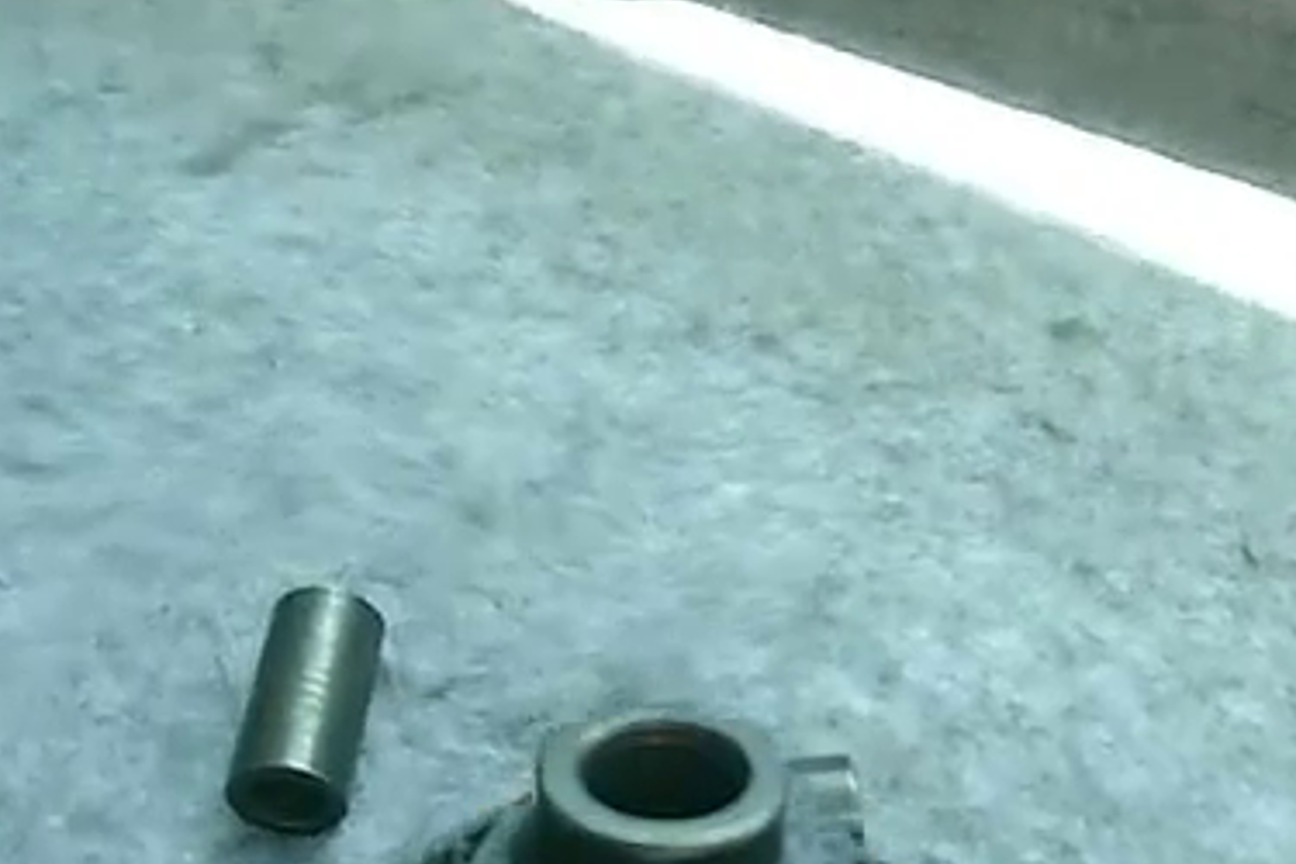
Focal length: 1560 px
how long is the black cylindrical metal sleeve at (x=302, y=727)
I need it in centimeters. Answer: Approximately 3.8 centimetres.
To pick up the black cylindrical metal sleeve at (x=302, y=727), how wide is it across, in centimeters? Answer: Approximately 1.7 centimetres.
I want to know how far the black cylindrical metal sleeve at (x=302, y=727) is from the camera. I need it in centimeters. Answer: Approximately 23.0 centimetres.
